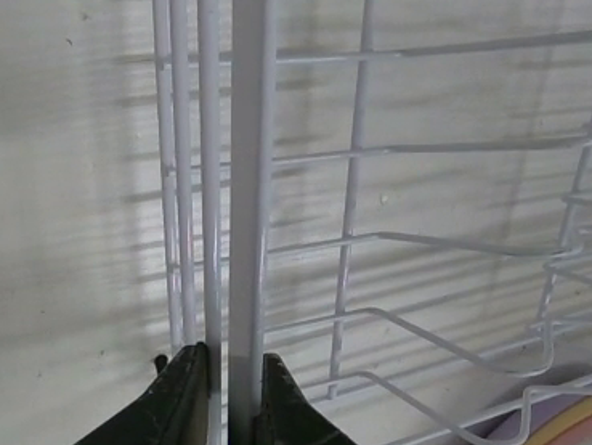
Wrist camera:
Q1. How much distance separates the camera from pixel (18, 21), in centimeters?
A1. Approximately 16.7 centimeters.

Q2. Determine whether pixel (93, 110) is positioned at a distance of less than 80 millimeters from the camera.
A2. No

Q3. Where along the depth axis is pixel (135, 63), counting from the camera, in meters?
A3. 0.185 meters, roughly.

